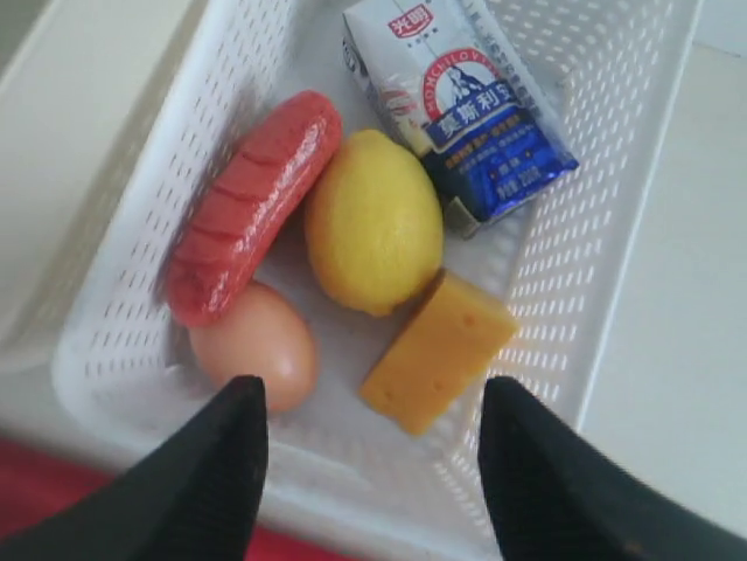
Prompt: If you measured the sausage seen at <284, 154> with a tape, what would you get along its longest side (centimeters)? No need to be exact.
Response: 9 centimeters

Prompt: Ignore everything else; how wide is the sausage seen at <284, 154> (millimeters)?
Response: 27 millimeters

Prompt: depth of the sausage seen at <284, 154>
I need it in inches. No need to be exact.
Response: 8 inches

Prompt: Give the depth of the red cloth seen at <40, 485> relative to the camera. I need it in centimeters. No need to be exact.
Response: 22 centimeters

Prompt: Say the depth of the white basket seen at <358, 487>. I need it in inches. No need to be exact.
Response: 7 inches

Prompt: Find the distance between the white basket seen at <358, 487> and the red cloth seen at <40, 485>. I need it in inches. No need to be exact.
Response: 5 inches

